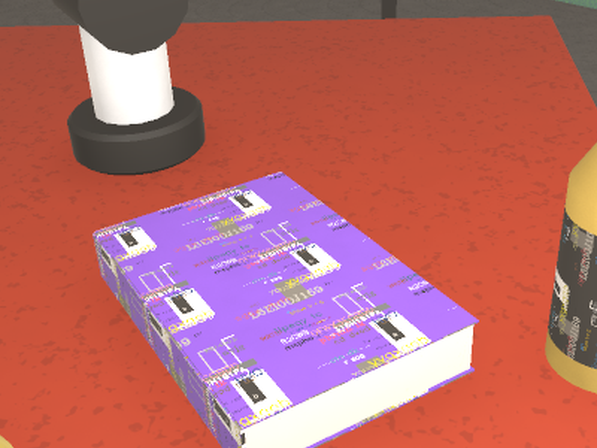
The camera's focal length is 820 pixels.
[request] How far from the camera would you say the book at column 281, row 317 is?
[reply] 42.4 cm
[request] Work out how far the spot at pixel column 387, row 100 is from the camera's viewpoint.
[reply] 73.9 cm
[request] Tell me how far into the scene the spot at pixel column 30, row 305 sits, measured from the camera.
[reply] 49.7 cm
